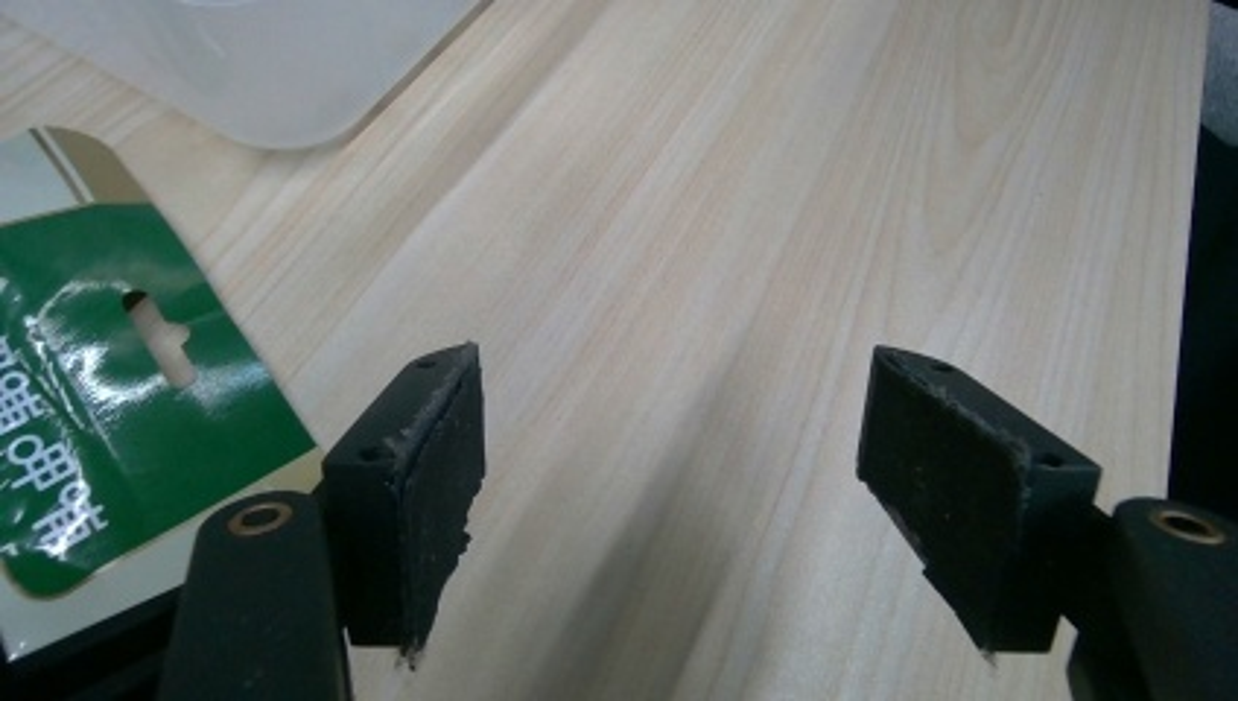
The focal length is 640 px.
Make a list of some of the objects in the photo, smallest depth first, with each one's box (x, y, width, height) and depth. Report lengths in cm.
- green cardboard package: [0, 129, 318, 534]; 12.3 cm
- translucent plastic container: [0, 0, 488, 149]; 16.2 cm

